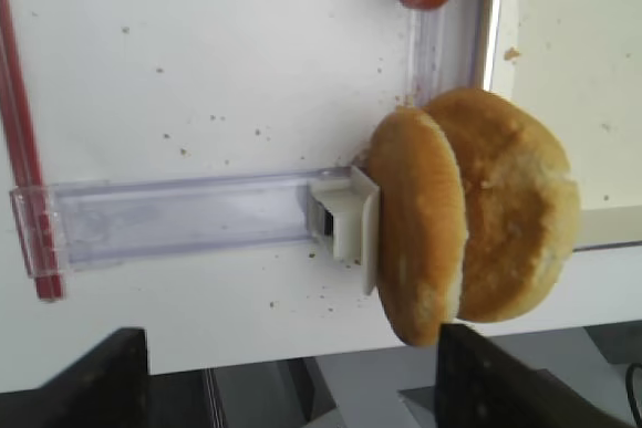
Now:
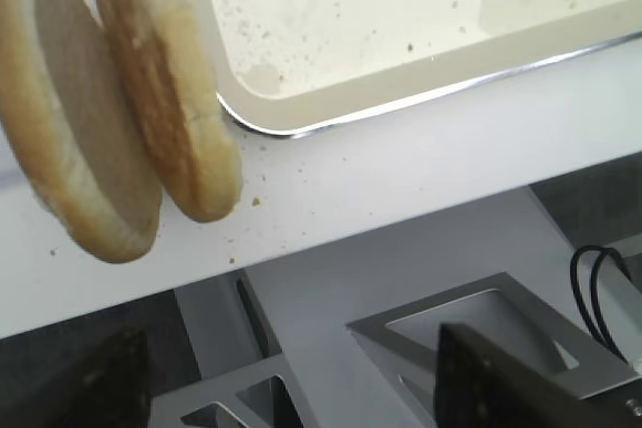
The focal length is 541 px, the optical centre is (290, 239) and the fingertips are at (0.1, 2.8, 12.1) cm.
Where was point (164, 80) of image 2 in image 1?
[516, 221]
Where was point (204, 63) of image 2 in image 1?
[574, 224]
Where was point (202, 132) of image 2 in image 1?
[547, 269]
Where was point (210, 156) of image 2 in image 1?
[541, 286]
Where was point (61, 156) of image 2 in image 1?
[454, 272]
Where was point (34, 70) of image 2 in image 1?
[461, 211]
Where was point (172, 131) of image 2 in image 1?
[488, 252]
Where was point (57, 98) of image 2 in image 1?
[467, 232]
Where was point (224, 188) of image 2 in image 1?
[527, 306]
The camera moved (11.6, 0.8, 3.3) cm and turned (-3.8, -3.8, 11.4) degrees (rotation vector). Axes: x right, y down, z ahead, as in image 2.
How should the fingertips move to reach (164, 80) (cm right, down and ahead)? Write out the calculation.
Same point in image 1: (516, 221)
Lens distortion: small
Corrected for the turn = (516, 221) rotated by (3.8, 3.8, -11.4) degrees = (549, 134)
Disparity in x = 549 - 164 = 385 px
Pixels from centre = 549 - 290 = 259 px
Depth = (focal length × move right - pixels from centre × move ahead) / disparity = (541 × 11.6 - 259 × 3.3) / 385 = (6275.6 - 854.7) / 385 = 5420.9 / 385 = 14.1 cm
Right of the camera = (x - centre x) × depth / focal length = (164 - 290) × 14.1 / 541 = -3.3 cm
Down from the camera = (y - centre y) × depth / focal length = (80 - 239) × 14.1 / 541 = -4.1 cm
Offset = (right, down, depth) - fingertips = (-3.3, -4.1, 14.1) - (0.1, 2.8, 12.1) = (-3.4, -6.9, 2.0) cm
If I closed now, would that point be between the fingertips? no
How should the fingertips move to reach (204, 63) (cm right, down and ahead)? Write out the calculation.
Same point in image 1: (574, 224)
Lens distortion: small
Corrected for the turn = (574, 224) rotated by (3.8, 3.8, -11.4) degrees = (611, 125)
Disparity in x = 611 - 204 = 407 px
Pixels from centre = 611 - 290 = 321 px
Depth = (focal length × move right - pixels from centre × move ahead) / disparity = (541 × 11.6 - 321 × 3.3) / 407 = (6275.6 - 1059.3) / 407 = 5216.3 / 407 = 12.8 cm
Right of the camera = (x - centre x) × depth / focal length = (204 - 290) × 12.8 / 541 = -2.0 cm
Down from the camera = (y - centre y) × depth / focal length = (63 - 239) × 12.8 / 541 = -4.2 cm
Offset = (right, down, depth) - fingertips = (-2.0, -4.2, 12.8) - (0.1, 2.8, 12.1) = (-2.1, -7.0, 0.7) cm
If I closed now, would that point be between the fingertips? no
